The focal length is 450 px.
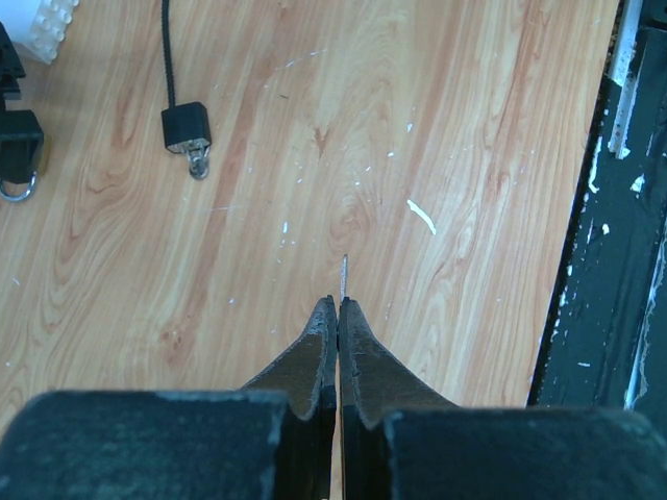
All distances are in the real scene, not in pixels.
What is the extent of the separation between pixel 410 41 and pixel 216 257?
232 millimetres

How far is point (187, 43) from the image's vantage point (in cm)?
37.2

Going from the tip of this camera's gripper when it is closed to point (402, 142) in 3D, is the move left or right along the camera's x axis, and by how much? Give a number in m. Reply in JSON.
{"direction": "right", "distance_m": 0.053}

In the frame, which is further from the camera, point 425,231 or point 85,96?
point 85,96

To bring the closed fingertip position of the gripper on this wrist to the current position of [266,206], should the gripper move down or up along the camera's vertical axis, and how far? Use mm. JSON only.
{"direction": "up", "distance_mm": 53}

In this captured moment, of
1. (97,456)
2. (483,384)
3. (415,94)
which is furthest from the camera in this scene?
(415,94)

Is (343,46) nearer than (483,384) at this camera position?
No

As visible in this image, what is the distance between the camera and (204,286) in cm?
35.3

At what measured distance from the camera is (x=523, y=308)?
1.110 feet

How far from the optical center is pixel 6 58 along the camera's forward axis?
0.955 ft

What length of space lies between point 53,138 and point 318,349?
0.371 m

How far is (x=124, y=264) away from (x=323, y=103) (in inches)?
7.98

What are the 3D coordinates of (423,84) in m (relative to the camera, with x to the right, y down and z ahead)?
(0.072, -0.132, 0.358)

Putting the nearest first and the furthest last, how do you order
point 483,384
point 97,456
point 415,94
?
point 97,456 → point 483,384 → point 415,94

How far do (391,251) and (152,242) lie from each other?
188mm

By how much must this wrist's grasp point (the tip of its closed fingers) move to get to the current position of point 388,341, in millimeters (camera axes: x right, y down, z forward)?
(40, 51, 193)

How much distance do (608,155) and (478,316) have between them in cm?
16.2

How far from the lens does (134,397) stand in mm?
35

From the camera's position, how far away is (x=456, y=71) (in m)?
0.358

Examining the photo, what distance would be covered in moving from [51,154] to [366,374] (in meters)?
0.383

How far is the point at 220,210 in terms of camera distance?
35.8 centimetres

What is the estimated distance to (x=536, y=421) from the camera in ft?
0.108

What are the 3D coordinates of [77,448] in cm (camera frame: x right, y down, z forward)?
(-1.8, 1.4, 3.2)

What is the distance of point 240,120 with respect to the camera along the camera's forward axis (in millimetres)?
363

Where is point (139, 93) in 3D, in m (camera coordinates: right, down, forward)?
(-0.158, -0.128, 0.370)

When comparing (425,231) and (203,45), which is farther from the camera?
(203,45)

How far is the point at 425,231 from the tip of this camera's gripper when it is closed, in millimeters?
213
